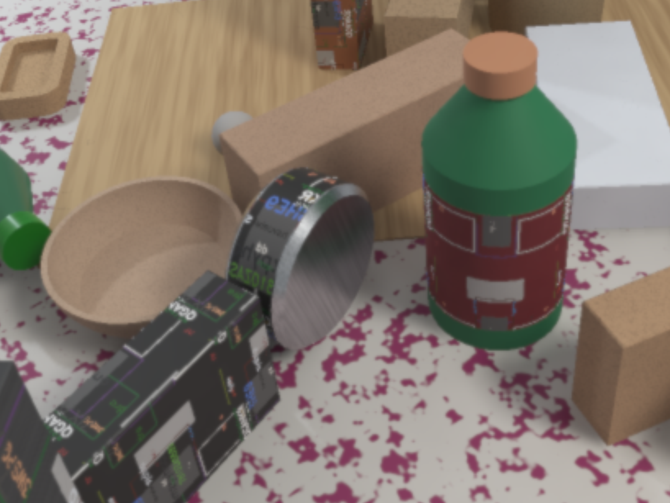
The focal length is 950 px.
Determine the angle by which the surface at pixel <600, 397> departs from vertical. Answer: 0 deg
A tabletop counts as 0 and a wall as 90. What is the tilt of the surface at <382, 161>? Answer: 90 deg
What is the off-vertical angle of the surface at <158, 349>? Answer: 90 deg
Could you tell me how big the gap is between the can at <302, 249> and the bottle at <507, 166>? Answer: 2.7cm
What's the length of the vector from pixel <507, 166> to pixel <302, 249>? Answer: 9.8cm
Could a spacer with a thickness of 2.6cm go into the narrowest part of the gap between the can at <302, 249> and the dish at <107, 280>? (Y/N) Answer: N
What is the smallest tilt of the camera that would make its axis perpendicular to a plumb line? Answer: 45 deg
